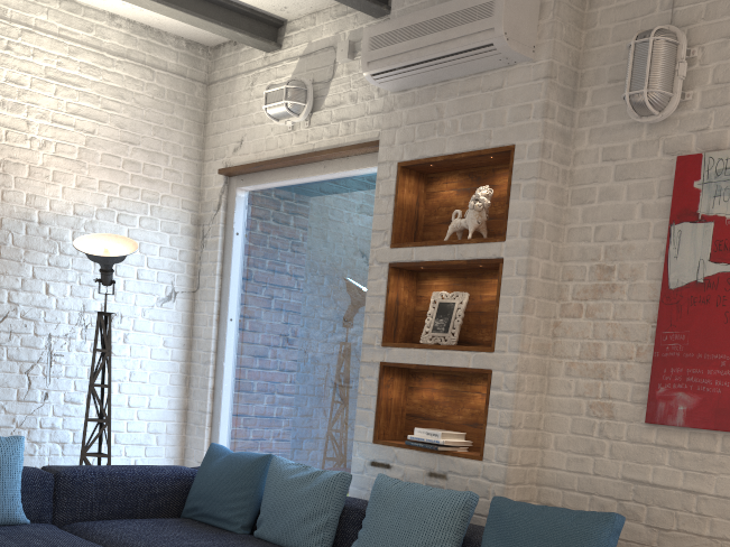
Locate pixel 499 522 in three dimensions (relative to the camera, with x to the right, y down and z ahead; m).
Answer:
(0.47, 0.85, 3.28)

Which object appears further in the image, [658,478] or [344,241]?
[344,241]

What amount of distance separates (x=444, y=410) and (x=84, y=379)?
2318 millimetres

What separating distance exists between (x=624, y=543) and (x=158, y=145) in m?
3.69

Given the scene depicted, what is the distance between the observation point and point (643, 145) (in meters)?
3.78

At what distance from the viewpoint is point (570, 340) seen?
153 inches

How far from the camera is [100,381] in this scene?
566 centimetres

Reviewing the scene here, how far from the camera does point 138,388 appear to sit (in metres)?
5.81

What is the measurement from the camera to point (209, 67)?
622 cm

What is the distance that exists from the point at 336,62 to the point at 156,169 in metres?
1.35

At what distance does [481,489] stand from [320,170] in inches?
83.4

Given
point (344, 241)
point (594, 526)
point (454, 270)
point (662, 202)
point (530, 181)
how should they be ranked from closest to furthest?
point (594, 526)
point (662, 202)
point (530, 181)
point (454, 270)
point (344, 241)

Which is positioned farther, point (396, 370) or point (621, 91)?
point (396, 370)

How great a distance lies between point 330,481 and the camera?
406cm

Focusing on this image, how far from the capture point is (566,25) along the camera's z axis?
402 centimetres

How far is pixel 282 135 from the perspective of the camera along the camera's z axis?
219 inches

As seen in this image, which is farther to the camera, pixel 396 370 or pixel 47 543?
pixel 396 370

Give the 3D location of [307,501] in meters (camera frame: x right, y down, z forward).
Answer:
(-0.25, 0.96, 4.07)

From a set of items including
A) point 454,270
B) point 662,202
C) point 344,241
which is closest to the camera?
point 662,202

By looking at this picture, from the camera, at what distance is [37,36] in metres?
5.55

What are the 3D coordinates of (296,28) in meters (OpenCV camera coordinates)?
(-0.36, -1.25, 5.58)

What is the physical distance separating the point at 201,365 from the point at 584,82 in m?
2.94

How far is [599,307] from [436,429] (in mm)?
906
